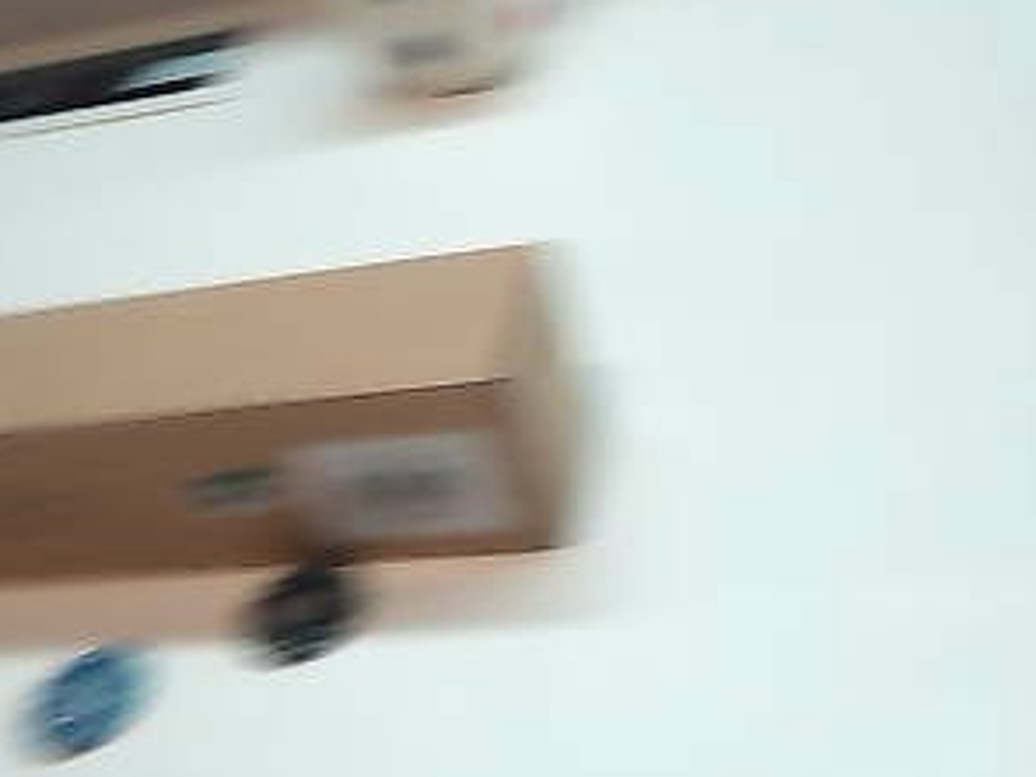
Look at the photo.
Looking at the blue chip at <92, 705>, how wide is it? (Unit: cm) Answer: 4 cm.
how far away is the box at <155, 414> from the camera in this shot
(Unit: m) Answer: 0.47 m.
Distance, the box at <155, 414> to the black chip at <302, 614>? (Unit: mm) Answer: 76 mm.
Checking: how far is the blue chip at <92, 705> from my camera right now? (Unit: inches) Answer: 19 in.
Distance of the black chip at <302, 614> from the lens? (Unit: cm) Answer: 48 cm.
